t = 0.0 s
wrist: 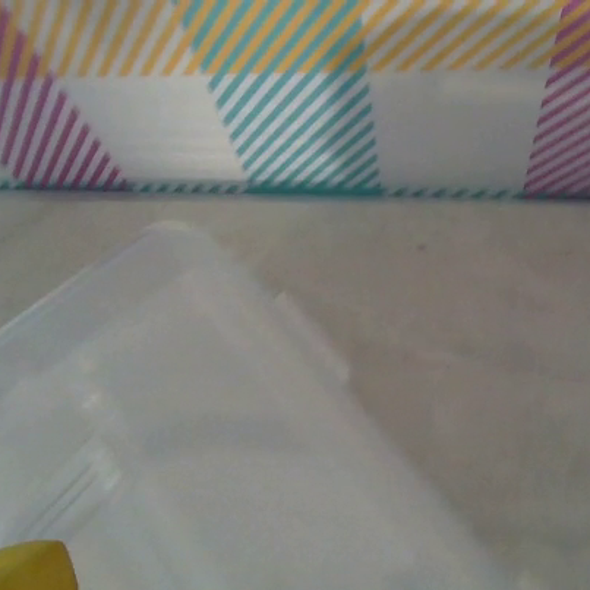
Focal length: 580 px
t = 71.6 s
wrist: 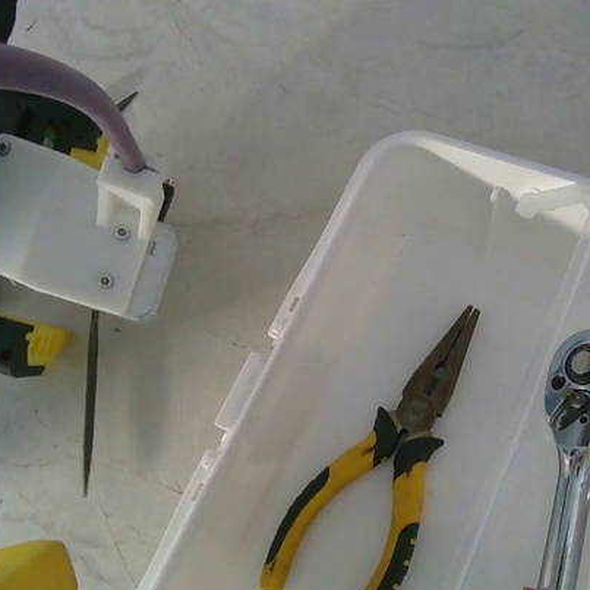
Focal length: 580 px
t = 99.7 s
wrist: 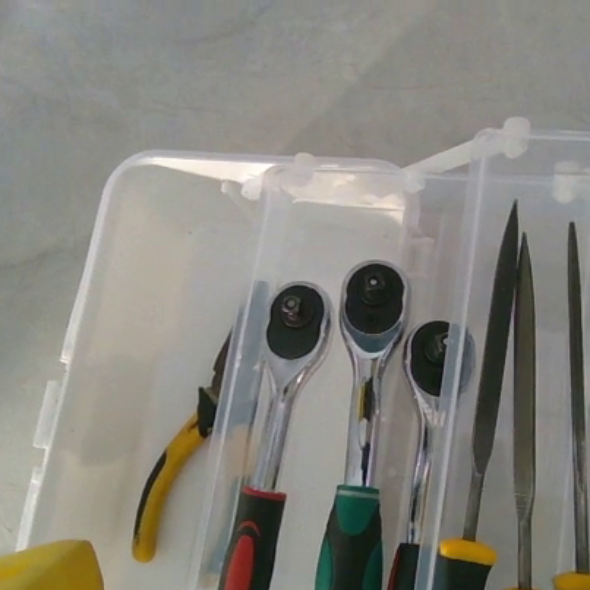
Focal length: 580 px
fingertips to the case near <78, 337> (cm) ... 22
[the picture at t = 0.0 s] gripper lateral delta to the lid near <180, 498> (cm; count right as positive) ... -9
